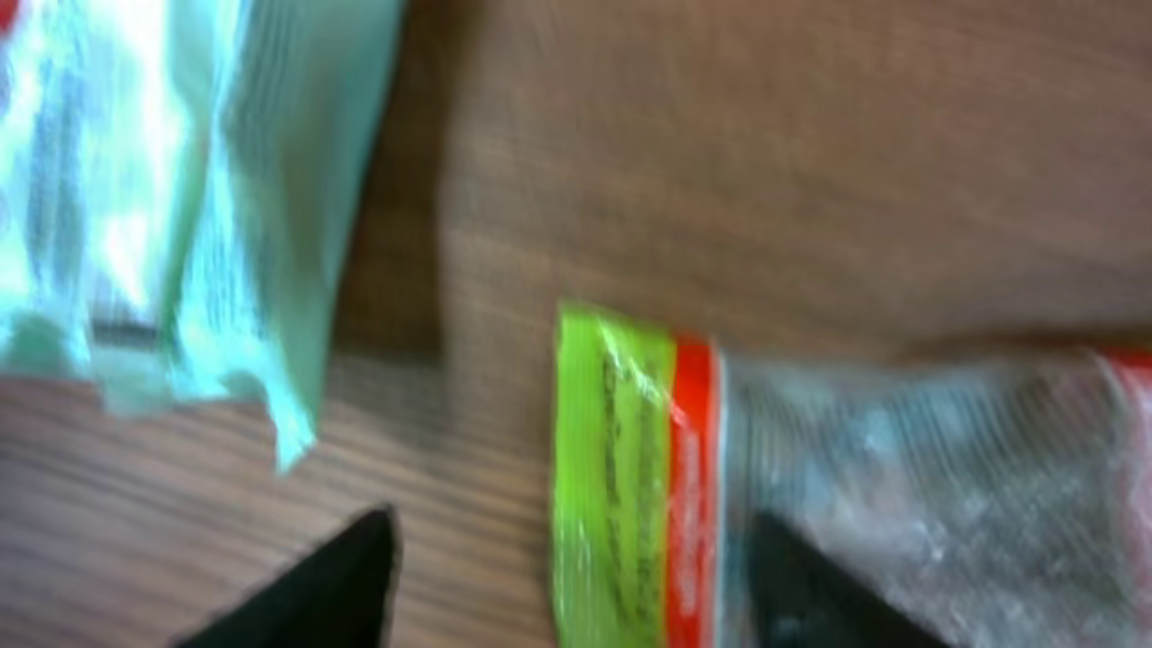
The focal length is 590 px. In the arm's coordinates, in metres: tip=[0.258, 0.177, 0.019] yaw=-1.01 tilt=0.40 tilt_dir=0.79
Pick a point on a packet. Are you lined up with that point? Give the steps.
Packet: at (969, 546)
Spot straight below the gripper: (580, 493)
Error right in the image ~ 0.075 m
Error up in the image ~ -0.008 m
Image right, in the arm's axes = (cos(yaw), sin(yaw)) = (cos(-1.01), sin(-1.01)) = (0.532, -0.847)
Image up, in the arm's axes = (-sin(yaw), cos(yaw)) = (0.847, 0.532)
Move = error right * image right + error up * image up = 0.075 * (0.532, -0.847) + (-0.008) * (0.847, 0.532) = (0.033, -0.068) m
Target = tip + move = (0.258, 0.177) + (0.033, -0.068) = (0.291, 0.109) m
Length of the move = sqrt(0.033**2 + (-0.068)**2) = 0.076 m
Lined up (within 0.02 m)? 0.076 >= 0.02, so no
